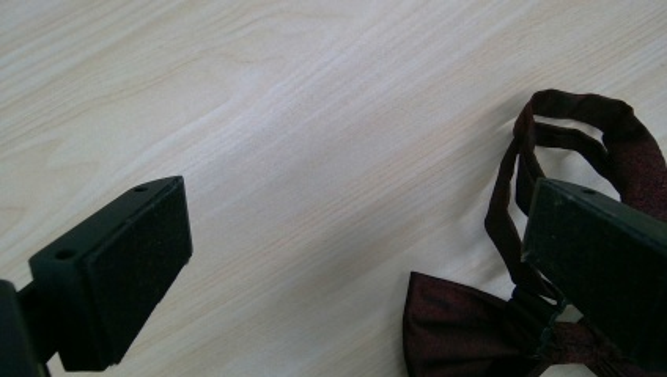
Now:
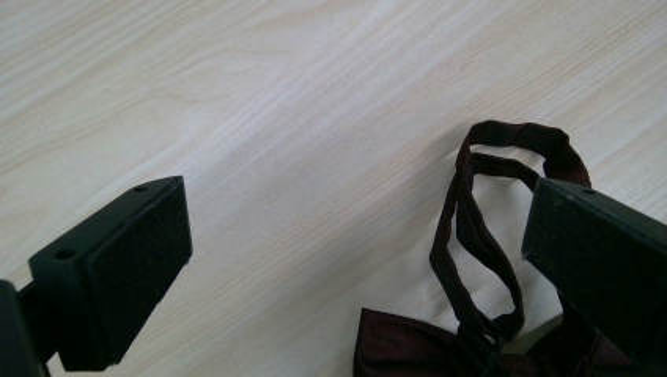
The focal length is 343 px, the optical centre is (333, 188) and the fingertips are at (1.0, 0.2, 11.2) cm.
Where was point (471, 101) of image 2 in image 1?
[527, 72]
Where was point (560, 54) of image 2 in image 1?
[623, 27]
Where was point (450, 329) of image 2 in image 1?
[502, 294]
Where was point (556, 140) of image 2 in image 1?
[616, 113]
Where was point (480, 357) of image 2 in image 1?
[539, 317]
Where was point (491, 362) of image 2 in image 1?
[552, 322]
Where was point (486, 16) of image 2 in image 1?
out of view
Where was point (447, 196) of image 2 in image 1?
[501, 165]
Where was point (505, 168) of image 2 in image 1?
[564, 139]
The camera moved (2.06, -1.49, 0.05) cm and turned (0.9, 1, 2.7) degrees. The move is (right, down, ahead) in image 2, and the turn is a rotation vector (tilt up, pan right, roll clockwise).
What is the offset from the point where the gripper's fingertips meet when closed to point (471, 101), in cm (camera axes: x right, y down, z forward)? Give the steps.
Same point in image 1: (527, 72)
Lens distortion: small
Corrected for the turn = (527, 72) rotated by (-0.9, -1, -2.7) degrees = (513, 70)
Parallax in x = 513 - 471 = 42 px
Pixels from centre = 513 - 333 = 180 px
Depth = (focal length * move right - pixels from centre * move ahead) / parallax = (343 * 2.06 - 180 * 0.05) / 42 = (706.58 - 9) / 42 = 697.58 / 42 = 16.6 cm
Right of the camera = (x - centre x) * depth / focal length = (471 - 333) * 16.6 / 343 = 6.7 cm
Down from the camera = (y - centre y) * depth / focal length = (101 - 188) * 16.6 / 343 = -4.2 cm
From the fingertips = (right, down, depth) - fingertips = (6.7, -4.2, 16.6) - (1.0, 0.2, 11.2) = (5.7, -4.4, 5.4) cm
Between the fingers? no
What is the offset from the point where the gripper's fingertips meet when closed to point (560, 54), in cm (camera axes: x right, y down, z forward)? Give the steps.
Same point in image 1: (623, 27)
Lens distortion: small
Corrected for the turn = (623, 27) rotated by (-0.9, -1, -2.7) degrees = (603, 23)
Parallax in x = 603 - 560 = 43 px
Pixels from centre = 603 - 333 = 270 px
Depth = (focal length * move right - pixels from centre * move ahead) / parallax = (343 * 2.06 - 270 * 0.05) / 43 = (706.58 - 13.5) / 43 = 693.08 / 43 = 16.1 cm
Right of the camera: about 10.8 cm
Down from the camera: about -6.4 cm
From the fingertips = (right, down, depth) - fingertips = (10.8, -6.4, 16.1) - (1.0, 0.2, 11.2) = (9.8, -6.6, 4.9) cm
Between the fingers? no
